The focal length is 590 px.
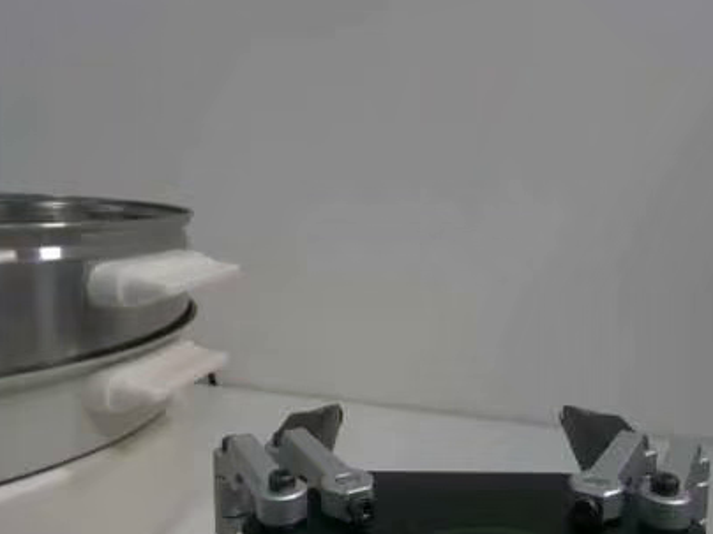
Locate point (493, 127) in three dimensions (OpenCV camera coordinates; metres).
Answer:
(0.136, -0.138, 0.571)

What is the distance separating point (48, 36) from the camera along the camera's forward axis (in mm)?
714

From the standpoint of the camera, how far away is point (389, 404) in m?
0.642

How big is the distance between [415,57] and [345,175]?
13.9 centimetres

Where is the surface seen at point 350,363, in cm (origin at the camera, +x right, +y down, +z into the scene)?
(-0.5, 10.8, 65.1)

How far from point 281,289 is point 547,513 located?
0.538 meters

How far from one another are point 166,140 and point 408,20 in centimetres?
29.9

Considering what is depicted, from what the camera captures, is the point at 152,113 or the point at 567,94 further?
the point at 152,113

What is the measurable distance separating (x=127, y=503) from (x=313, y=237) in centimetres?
34.3

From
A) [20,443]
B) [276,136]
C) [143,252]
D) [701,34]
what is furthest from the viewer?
[276,136]

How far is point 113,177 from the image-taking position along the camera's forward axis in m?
0.712

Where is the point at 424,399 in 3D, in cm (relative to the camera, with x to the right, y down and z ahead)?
(7.5, 14.4, 63.1)

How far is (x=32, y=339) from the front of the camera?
0.305 meters

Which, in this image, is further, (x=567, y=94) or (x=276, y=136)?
(x=276, y=136)

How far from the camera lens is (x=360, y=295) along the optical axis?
636mm

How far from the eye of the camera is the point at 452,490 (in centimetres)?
15.7

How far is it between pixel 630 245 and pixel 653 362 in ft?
0.392

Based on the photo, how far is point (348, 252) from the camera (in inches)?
24.99

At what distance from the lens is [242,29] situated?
644 mm

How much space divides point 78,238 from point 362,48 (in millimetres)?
385

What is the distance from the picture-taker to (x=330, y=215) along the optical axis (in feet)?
2.088

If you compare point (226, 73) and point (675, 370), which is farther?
point (226, 73)

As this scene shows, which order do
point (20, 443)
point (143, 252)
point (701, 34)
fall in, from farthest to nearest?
point (701, 34)
point (143, 252)
point (20, 443)
